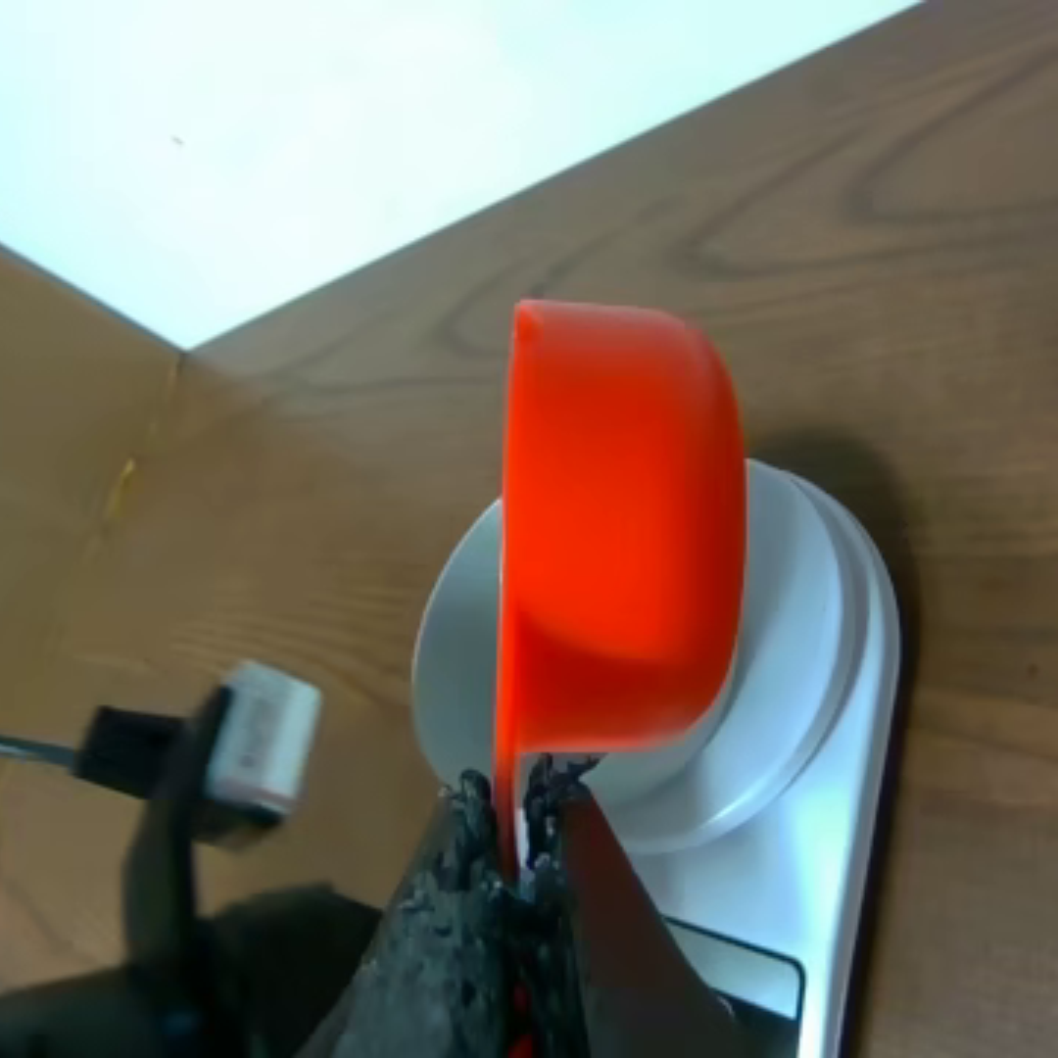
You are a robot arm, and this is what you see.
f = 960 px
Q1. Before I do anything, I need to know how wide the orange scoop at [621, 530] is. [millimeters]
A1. 25 mm

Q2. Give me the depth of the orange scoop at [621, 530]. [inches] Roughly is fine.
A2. 4 in

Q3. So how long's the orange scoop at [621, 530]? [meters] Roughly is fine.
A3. 0.05 m

